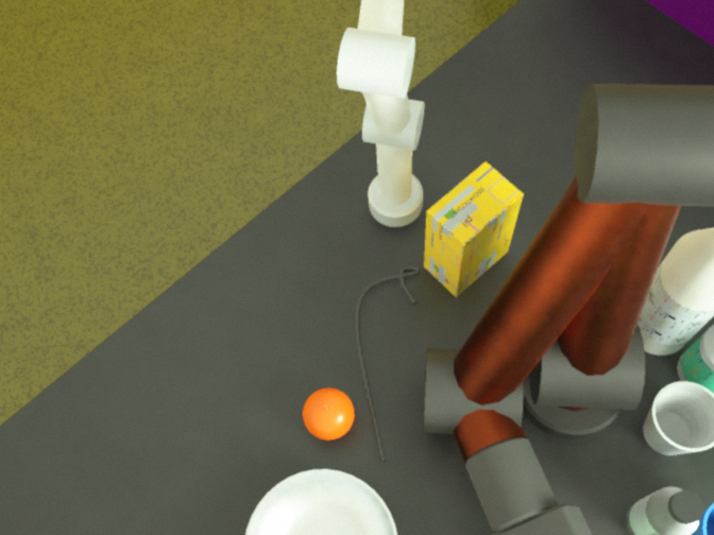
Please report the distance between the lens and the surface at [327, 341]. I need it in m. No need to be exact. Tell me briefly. Looks like 1.01m.
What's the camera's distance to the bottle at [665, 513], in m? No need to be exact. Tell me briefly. 0.79m from the camera.
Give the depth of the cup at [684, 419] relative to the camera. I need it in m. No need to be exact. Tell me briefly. Approximately 0.93m.
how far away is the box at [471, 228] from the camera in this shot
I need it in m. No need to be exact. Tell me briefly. Estimated at 0.89m.
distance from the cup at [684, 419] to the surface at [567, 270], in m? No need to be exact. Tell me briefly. 0.35m or so.
